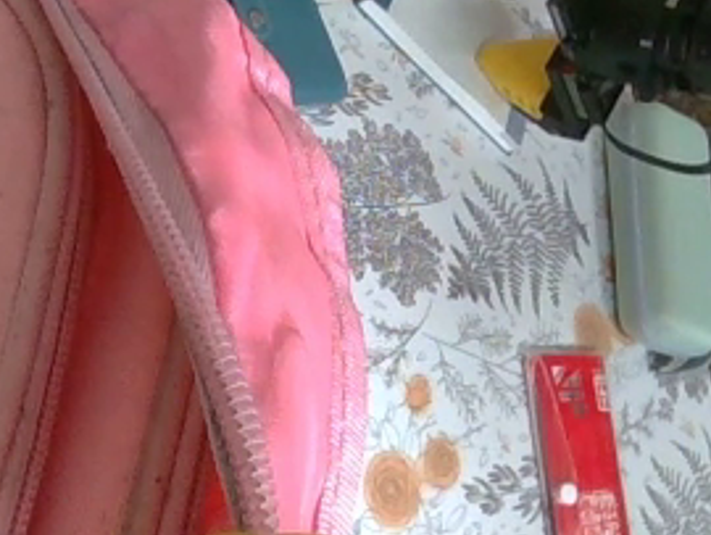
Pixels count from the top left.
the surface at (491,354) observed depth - 24 in
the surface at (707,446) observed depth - 30 in
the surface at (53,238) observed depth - 7 in
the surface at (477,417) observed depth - 24 in
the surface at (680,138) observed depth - 29 in
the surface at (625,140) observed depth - 29 in
